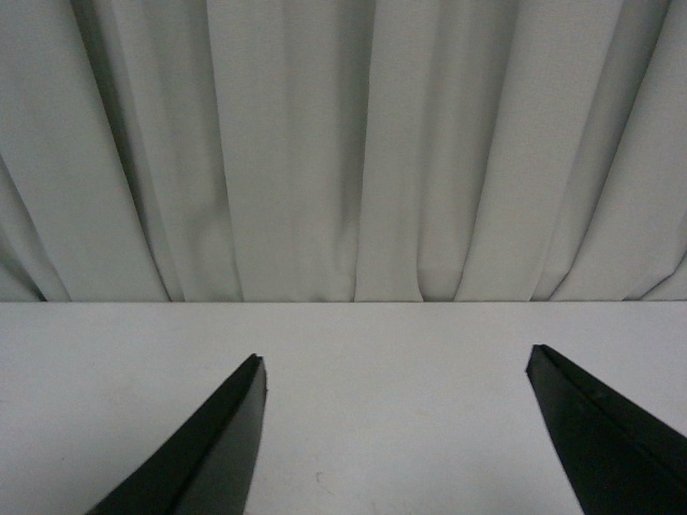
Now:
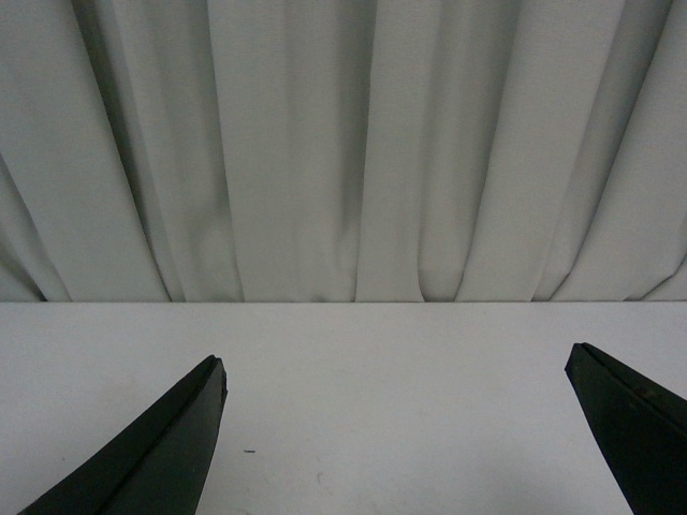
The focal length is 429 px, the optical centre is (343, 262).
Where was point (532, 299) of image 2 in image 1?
[531, 299]
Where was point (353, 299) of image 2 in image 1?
[352, 299]
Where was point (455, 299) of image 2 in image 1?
[454, 299]
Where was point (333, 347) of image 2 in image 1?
[332, 346]
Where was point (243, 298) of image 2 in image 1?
[242, 298]
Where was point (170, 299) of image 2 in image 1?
[169, 299]
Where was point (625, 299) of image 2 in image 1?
[624, 299]
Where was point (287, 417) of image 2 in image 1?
[286, 417]
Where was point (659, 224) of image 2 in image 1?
[658, 224]
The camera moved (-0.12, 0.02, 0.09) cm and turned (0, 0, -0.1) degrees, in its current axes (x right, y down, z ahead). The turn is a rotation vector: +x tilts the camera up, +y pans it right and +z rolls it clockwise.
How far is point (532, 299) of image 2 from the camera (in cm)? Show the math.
Match in image 1: (531, 299)
Lens distortion: small
Without the rotation = (531, 299) rotated by (0, 0, 0.1) degrees = (531, 299)
Shift in x = 531 - 532 = -1 px, too small to triangulate
Depth ~ 58.3 cm
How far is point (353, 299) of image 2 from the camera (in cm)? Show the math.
Match in image 1: (352, 299)
Lens distortion: small
Without the rotation = (352, 299) rotated by (0, 0, 0.1) degrees = (352, 299)
Shift in x = 352 - 353 = -1 px, too small to triangulate
Depth ~ 57.8 cm
